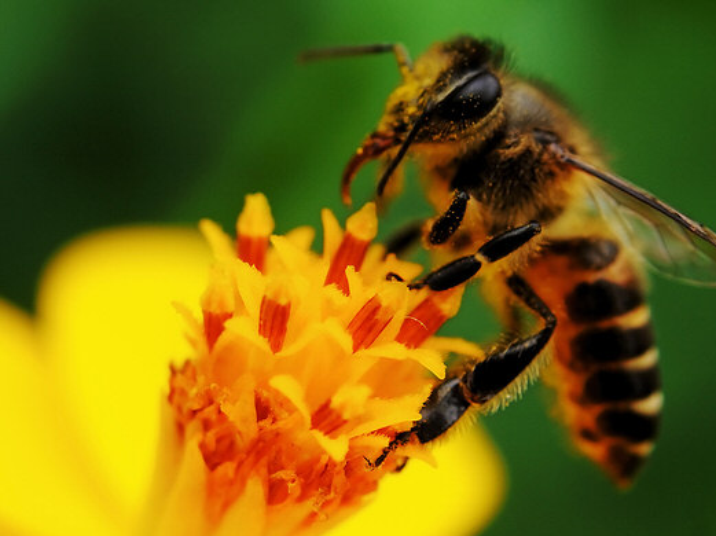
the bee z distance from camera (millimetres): 54
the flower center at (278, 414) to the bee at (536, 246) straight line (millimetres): 7
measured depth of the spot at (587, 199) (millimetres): 55
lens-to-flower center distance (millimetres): 51
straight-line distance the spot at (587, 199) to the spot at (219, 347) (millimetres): 10
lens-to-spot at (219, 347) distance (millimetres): 51
